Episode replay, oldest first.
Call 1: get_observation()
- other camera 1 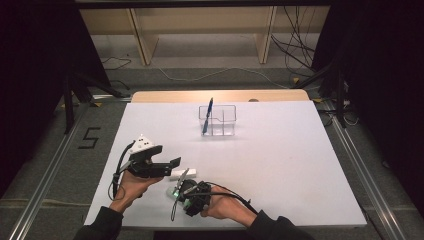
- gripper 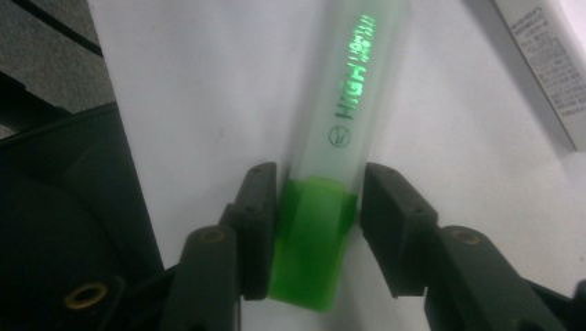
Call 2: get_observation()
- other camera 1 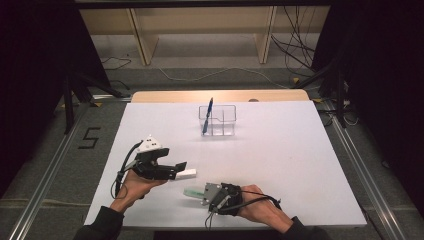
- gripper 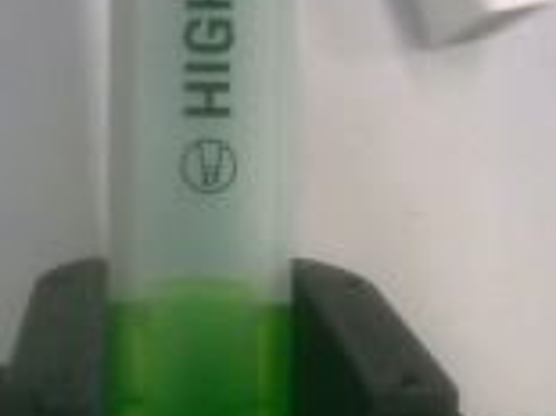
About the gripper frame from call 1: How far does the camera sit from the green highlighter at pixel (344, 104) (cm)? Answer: 10.3cm
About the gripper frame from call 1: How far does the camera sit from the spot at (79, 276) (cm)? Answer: 16.7cm
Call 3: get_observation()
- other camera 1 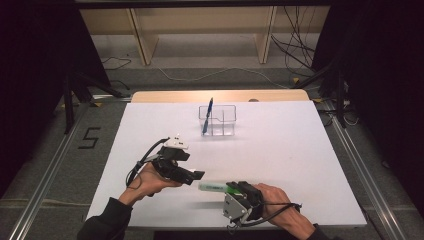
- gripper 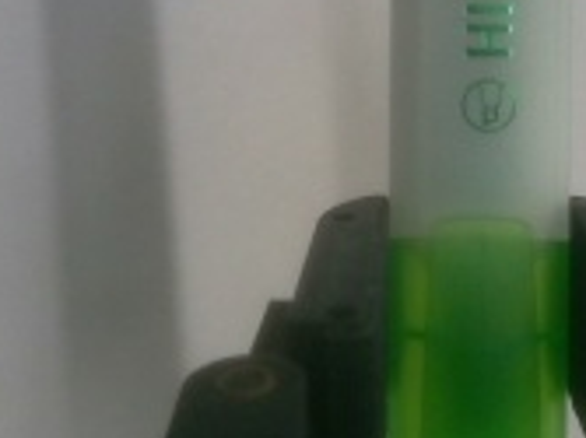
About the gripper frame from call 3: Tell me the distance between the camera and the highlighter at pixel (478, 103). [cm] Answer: 7.9cm
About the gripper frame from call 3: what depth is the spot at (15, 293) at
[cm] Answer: 13.6cm
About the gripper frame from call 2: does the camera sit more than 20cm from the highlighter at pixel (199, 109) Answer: no
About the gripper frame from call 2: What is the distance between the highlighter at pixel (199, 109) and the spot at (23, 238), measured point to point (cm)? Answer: 6.1cm
